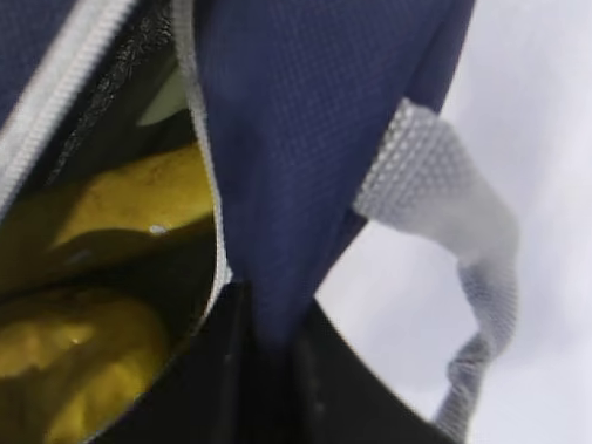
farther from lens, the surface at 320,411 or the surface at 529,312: the surface at 529,312
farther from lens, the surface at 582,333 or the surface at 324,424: the surface at 582,333
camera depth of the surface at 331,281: 304 millimeters
